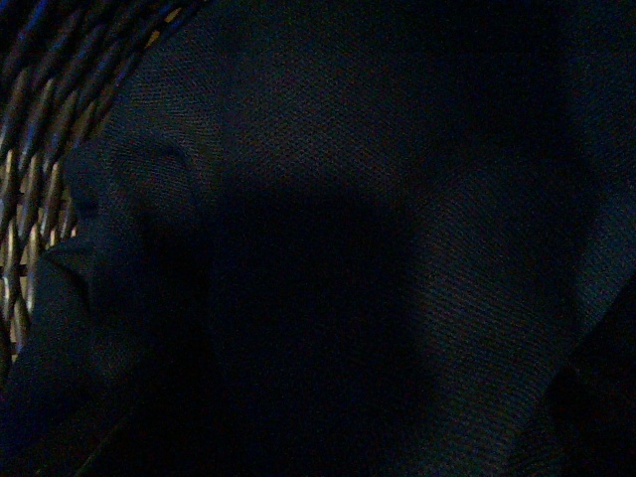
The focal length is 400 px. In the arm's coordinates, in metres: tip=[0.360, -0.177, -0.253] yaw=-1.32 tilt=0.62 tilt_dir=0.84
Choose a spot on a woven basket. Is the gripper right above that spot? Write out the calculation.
Woven basket: pixel (70, 52)
Where the gripper would land: (349, 331)
Offset right in the picture ≈ -0.108 m
Offset up in the picture ≈ 0.090 m
Picture right, in the arm's axes = (cos(yaw), sin(yaw)) = (cos(-1.32), sin(-1.32)) = (0.248, -0.969)
Picture up, in the arm's axes = (-sin(yaw), cos(yaw)) = (0.969, 0.248)
Move = offset right · picture right + offset up · picture up = -0.108 · (0.248, -0.969) + 0.090 · (0.969, 0.248) = (0.060, 0.127) m
Target = tip + move = (0.360, -0.177) + (0.060, 0.127) = (0.420, -0.050) m
Length of the move = √(0.060² + 0.127²) = 0.140 m
Lined up (within 0.02 m)? 0.140 ≥ 0.02, so no
